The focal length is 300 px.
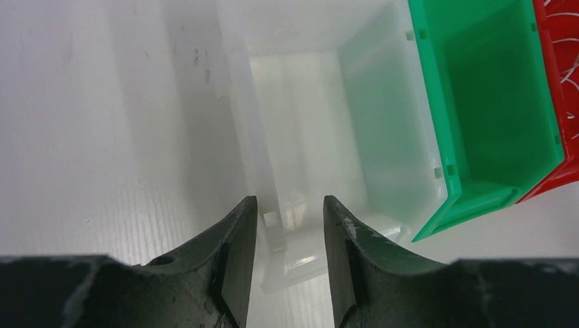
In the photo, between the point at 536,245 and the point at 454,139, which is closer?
the point at 454,139

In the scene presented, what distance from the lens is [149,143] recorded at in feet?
0.678

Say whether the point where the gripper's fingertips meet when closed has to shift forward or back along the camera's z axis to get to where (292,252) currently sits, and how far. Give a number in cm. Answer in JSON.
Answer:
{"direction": "forward", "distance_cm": 6.4}

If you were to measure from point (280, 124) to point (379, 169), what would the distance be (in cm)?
8.8

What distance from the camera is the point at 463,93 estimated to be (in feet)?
0.944

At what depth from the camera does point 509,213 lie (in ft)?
1.033

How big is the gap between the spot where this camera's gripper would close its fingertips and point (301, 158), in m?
0.095

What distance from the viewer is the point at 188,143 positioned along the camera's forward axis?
21.5 cm

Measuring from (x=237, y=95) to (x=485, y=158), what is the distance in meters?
0.238

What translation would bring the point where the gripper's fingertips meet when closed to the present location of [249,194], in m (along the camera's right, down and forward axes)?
(-0.032, 0.004, 0.077)

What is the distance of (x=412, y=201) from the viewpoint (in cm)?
20.8

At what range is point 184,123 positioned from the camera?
21.5cm

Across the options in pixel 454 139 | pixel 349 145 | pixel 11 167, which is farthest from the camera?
pixel 454 139

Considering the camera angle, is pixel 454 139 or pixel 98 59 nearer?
pixel 98 59

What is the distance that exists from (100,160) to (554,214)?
45.8 centimetres

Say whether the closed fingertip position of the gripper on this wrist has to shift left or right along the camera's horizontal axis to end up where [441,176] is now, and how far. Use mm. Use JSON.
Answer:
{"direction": "right", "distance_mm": 97}

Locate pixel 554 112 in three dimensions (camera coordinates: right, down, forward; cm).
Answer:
(20.2, -4.1, 22.7)

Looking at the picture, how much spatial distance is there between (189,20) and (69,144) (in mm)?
121

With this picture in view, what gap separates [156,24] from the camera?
8.42 inches

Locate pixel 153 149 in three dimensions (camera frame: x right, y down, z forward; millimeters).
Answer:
(-99, -11, 207)

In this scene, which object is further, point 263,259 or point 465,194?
point 465,194

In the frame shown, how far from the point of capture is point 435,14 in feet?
0.778

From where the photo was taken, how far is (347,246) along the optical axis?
0.086 m

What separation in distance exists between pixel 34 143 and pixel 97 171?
0.129 feet

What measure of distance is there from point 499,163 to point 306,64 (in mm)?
198

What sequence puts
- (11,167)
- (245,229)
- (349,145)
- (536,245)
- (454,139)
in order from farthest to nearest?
1. (536,245)
2. (454,139)
3. (349,145)
4. (11,167)
5. (245,229)

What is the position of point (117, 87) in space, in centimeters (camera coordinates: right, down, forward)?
(-12.3, -5.3, 20.3)
